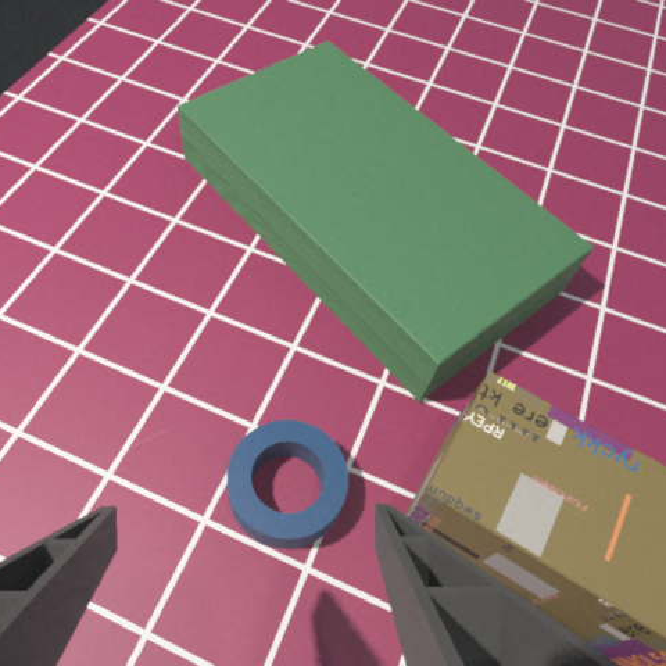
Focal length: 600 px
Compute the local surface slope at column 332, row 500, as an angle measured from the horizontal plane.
0°
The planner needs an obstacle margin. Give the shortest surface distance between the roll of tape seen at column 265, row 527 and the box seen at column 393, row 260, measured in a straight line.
2.1 inches
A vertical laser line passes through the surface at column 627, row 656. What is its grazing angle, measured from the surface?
0°
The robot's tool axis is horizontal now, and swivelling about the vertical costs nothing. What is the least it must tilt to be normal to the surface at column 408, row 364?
0°
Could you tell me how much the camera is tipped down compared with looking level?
58°
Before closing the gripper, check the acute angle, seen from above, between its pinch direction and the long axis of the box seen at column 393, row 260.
52°
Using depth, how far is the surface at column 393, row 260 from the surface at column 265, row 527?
5.6 inches
